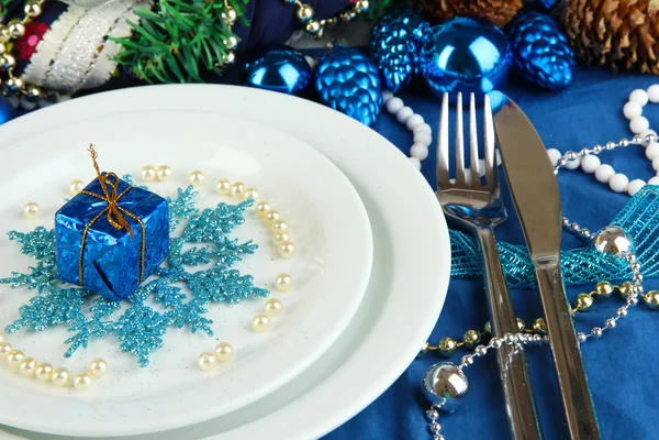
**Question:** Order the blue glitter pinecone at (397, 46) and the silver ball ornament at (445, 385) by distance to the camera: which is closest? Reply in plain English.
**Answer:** The nearer one is the silver ball ornament.

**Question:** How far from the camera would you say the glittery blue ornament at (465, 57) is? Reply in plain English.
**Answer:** Approximately 56.7 cm.

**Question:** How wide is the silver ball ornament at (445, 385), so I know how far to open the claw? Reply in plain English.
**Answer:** Around 1.8 cm across.

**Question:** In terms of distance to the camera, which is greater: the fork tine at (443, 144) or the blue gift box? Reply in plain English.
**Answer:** It's the fork tine.

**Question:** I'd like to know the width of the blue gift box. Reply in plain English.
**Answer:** It's about 4.0 cm across.

